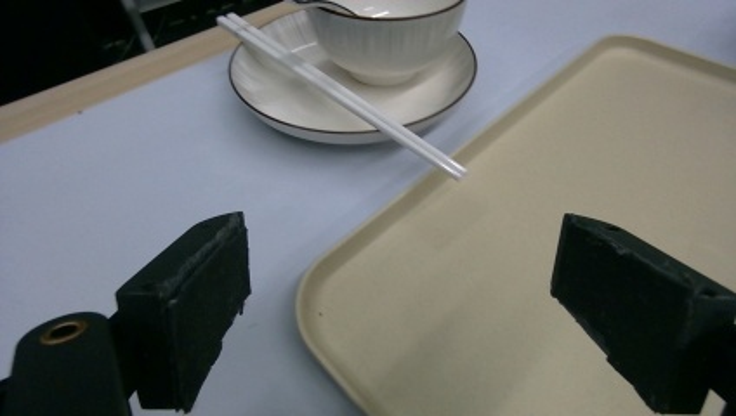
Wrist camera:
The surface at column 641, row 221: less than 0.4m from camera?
yes

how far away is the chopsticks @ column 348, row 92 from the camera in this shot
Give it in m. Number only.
0.241

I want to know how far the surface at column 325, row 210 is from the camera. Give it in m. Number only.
0.231

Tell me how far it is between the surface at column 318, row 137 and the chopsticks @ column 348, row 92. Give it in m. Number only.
0.036

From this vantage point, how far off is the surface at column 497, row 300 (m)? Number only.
0.189

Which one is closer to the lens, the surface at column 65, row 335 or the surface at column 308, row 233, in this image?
surface at column 65, row 335

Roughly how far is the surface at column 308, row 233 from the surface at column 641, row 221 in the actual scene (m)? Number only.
0.195

